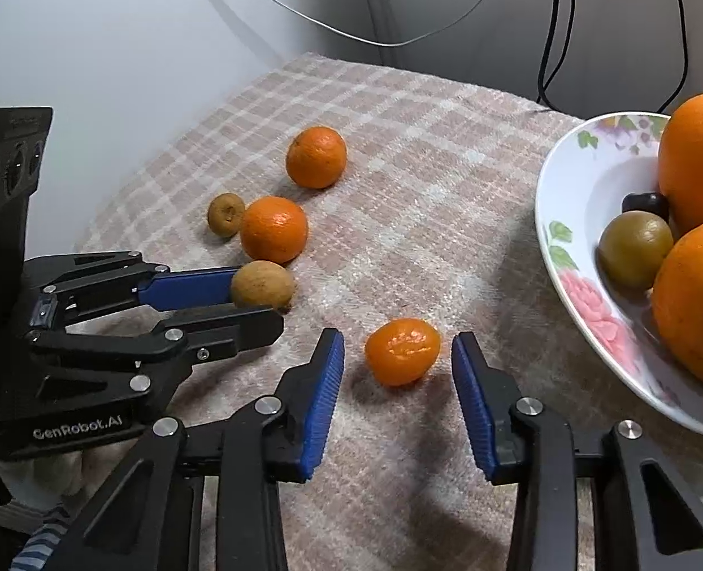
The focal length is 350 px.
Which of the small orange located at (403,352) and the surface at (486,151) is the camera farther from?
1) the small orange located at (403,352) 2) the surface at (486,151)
2

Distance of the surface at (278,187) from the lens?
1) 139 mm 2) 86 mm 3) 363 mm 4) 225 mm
4

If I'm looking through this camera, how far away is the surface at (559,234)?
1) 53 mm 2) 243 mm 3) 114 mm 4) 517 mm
3

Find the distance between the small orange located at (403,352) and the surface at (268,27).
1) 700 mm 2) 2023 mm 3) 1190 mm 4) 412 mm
4

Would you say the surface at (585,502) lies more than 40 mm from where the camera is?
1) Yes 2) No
1

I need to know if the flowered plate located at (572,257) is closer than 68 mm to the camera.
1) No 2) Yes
1

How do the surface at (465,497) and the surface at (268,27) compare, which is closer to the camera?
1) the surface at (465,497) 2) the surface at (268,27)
1

